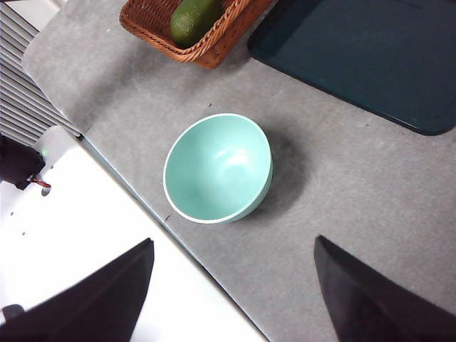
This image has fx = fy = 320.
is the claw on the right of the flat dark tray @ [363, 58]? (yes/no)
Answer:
No.
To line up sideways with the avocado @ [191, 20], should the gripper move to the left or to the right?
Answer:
Left.
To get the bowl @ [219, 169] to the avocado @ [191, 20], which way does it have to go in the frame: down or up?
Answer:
Up.
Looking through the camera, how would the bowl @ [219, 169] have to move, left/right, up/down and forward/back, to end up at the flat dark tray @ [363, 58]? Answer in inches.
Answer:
Right 6.4 inches / up 4.9 inches / back 0.8 inches.
